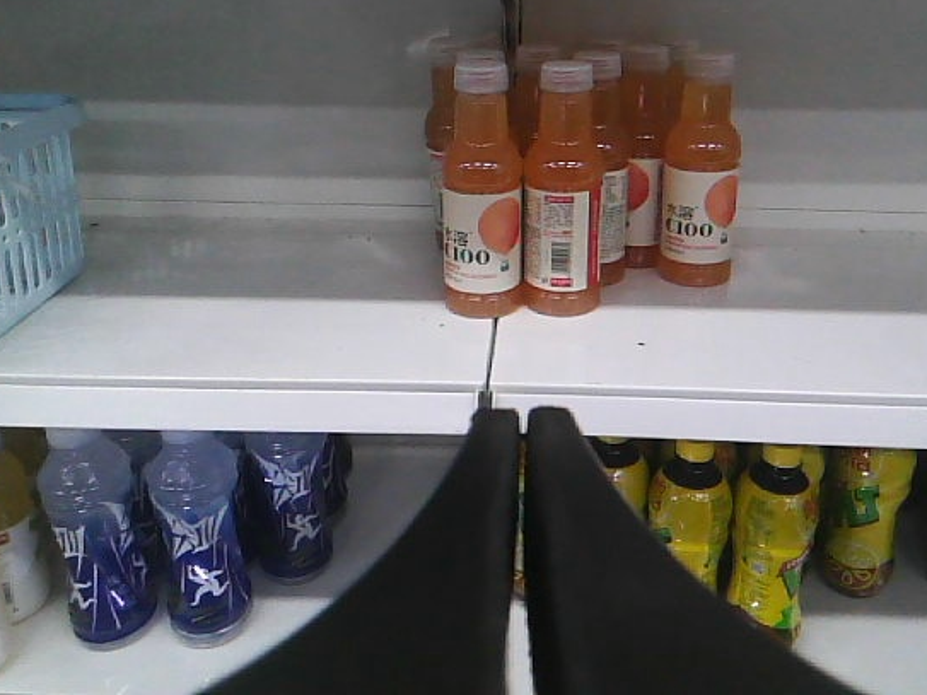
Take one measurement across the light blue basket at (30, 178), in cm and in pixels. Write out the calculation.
Real size ~ 18.6 cm
Endpoints: (30, 96), (30, 311)
Apparent size = 311 - 96 = 215 px
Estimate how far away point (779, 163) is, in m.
0.857
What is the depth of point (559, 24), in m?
0.829
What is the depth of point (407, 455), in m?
0.996
